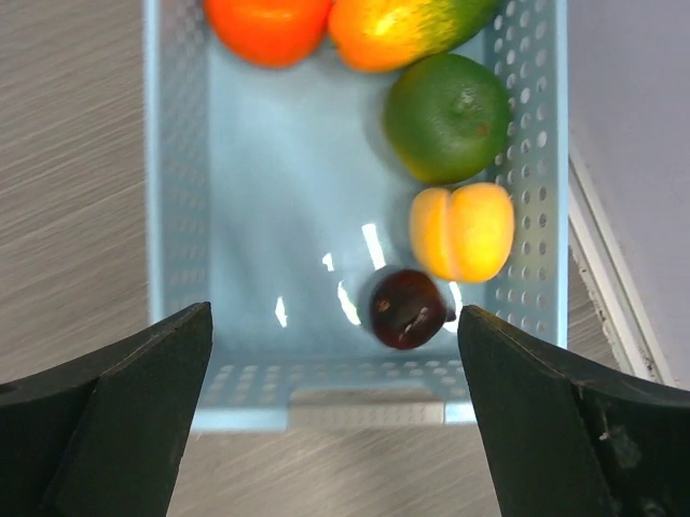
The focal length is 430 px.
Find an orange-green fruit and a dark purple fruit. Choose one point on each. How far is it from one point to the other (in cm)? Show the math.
Orange-green fruit: pixel (446, 110), depth ~ 23.6 cm
Dark purple fruit: pixel (408, 307), depth ~ 25.0 cm
Offset across the image ~ 11.3 cm
Depth offset = 25.0 - 23.6 = 1.4 cm
Straight-line distance = sqrt(offset across the image**2 + depth offset**2) = sqrt(11.3**2 + 1.4**2) = 11.4 cm
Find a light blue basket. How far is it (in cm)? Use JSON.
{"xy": [281, 193], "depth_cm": 28.4}
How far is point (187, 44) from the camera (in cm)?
23.8
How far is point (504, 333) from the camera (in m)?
0.112
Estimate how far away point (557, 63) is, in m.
0.221
